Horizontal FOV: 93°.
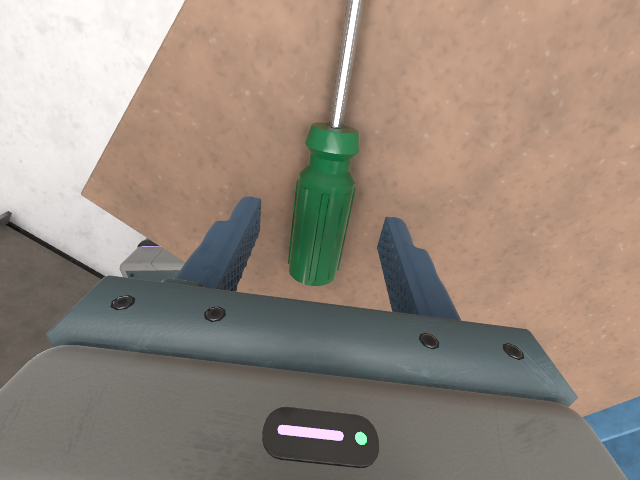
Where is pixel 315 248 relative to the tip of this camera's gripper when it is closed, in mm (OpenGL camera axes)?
(-4, -14, -28)

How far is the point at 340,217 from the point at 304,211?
2.2 centimetres

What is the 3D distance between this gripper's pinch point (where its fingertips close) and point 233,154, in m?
0.08

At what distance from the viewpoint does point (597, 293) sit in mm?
245

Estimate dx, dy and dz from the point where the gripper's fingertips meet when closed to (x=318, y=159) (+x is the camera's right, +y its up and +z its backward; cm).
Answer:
(-0.2, 3.7, -0.8)

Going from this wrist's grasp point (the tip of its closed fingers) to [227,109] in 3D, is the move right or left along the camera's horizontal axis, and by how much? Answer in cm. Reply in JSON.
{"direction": "left", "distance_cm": 5.6}

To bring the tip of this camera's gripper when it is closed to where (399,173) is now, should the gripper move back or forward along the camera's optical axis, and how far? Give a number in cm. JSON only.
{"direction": "forward", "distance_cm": 3.5}

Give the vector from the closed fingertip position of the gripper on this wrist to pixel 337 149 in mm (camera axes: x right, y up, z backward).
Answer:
(9, 40, 0)

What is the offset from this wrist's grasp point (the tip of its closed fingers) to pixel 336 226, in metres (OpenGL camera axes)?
(0.009, 0.000, -0.024)

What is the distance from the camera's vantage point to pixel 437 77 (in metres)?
0.17

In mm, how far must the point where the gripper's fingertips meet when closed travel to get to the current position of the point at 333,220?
22

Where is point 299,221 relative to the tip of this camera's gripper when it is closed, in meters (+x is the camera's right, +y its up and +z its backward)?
(-0.014, 0.003, -0.025)

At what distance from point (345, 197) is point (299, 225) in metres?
0.03

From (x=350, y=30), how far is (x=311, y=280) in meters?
0.14

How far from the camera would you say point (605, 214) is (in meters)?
0.21

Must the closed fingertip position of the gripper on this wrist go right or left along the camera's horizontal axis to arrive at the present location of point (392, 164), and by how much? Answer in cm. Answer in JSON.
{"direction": "right", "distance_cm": 4.6}

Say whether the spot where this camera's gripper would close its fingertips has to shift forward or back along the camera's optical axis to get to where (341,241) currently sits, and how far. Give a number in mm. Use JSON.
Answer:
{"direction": "forward", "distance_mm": 37}

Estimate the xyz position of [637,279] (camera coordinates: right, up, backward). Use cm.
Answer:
(24.7, -3.1, -23.6)

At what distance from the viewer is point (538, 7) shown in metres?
0.15

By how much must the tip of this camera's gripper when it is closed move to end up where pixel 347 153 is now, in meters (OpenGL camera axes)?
(0.014, 0.038, -0.002)
